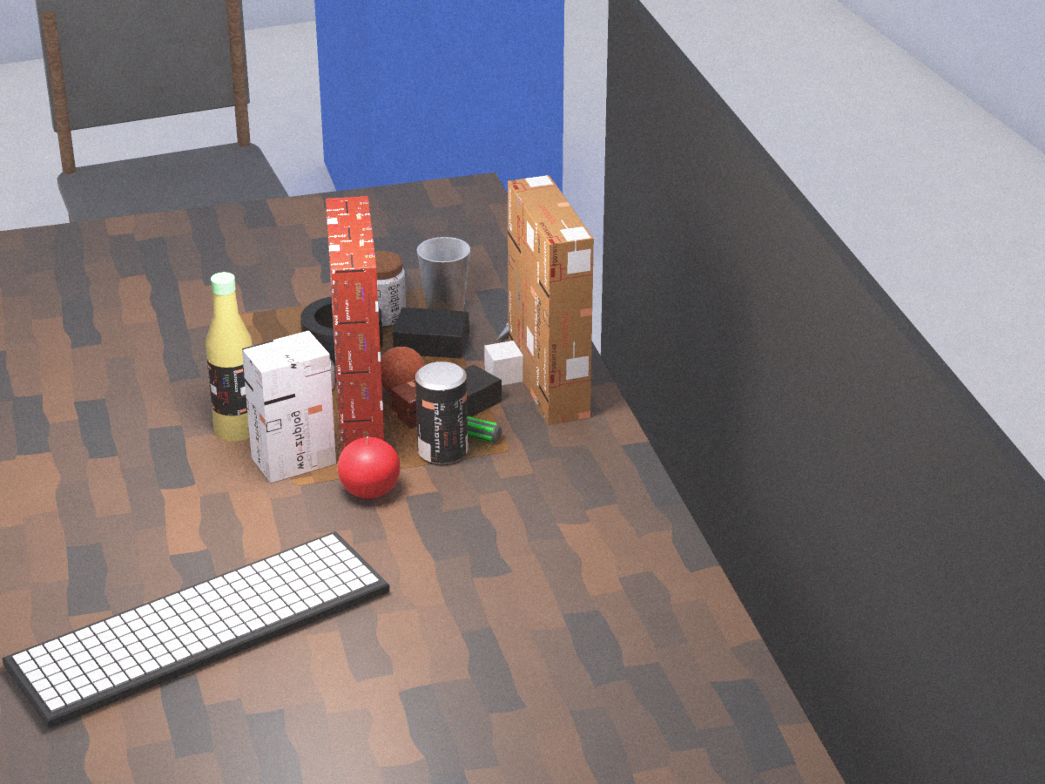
In this image, the depth of the block at 504,361 is roughly 2.81 m.
Of the keyboard at 192,628 and the cup at 444,272, the one with the larger depth is the cup.
Measured from the camera, the box at 432,332 is 2.88 m away.
